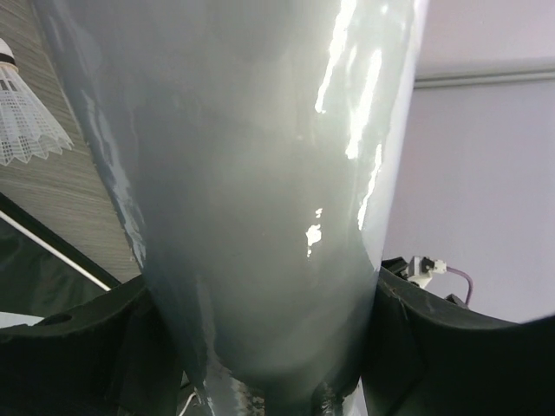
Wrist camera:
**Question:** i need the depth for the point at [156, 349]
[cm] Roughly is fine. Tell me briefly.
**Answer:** Maybe 9 cm.

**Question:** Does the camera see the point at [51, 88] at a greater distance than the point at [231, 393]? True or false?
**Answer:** True.

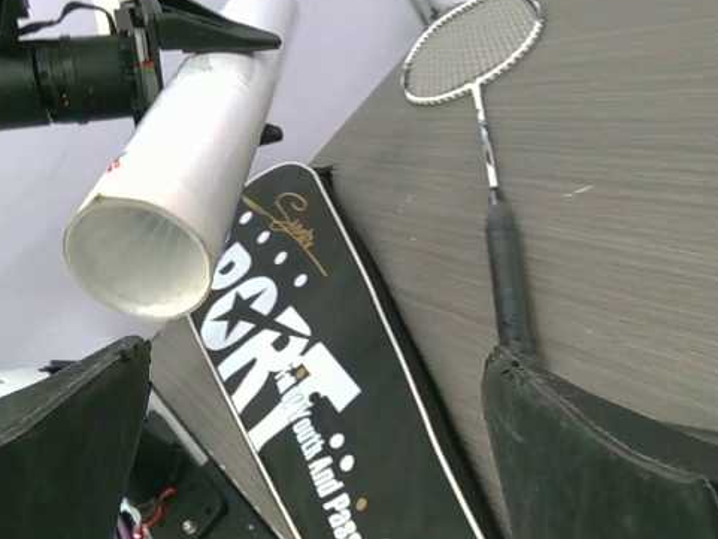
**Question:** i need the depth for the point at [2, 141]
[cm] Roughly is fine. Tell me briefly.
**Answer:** Maybe 67 cm.

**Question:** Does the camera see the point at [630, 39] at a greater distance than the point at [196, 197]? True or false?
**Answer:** True.

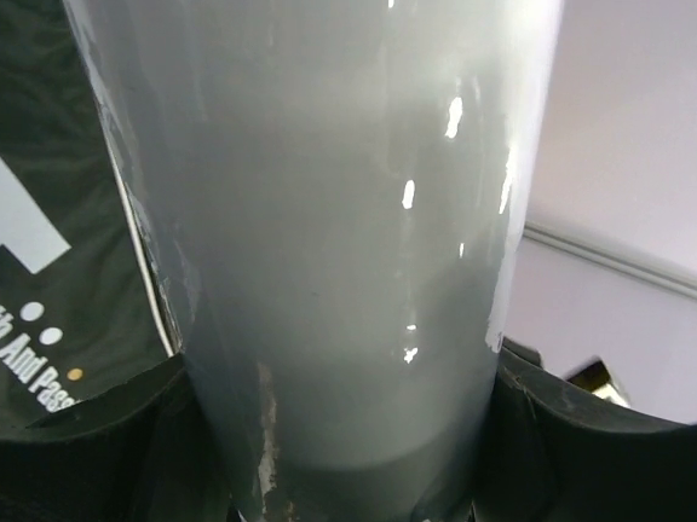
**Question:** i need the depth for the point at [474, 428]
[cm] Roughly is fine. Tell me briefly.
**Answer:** Maybe 9 cm.

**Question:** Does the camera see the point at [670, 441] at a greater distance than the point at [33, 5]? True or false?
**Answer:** False.

